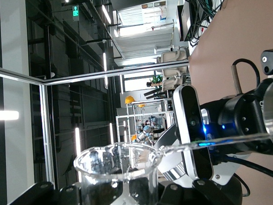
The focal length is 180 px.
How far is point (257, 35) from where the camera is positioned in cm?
44.3

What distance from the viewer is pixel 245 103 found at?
6.39 inches

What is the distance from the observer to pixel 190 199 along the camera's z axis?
9.7 cm

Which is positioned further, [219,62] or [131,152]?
[219,62]

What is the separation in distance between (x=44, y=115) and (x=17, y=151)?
1449mm

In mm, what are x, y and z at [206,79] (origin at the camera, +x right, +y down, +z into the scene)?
(363, -117, 911)

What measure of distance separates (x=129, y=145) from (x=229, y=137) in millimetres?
108

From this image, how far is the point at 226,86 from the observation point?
662mm

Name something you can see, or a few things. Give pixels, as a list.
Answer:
- beaker (115, 171)
- thin clear stream (219, 142)

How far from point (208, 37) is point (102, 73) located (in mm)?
801

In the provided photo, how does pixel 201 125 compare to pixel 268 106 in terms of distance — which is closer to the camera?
pixel 268 106

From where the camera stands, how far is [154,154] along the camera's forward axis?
0.12 metres

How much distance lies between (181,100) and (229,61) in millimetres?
532

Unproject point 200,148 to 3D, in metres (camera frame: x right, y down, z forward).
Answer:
(0.067, 0.047, 0.180)

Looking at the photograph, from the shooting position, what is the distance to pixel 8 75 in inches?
43.75

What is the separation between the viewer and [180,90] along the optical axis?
18.8cm

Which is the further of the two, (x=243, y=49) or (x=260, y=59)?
(x=243, y=49)

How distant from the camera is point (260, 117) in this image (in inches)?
6.00
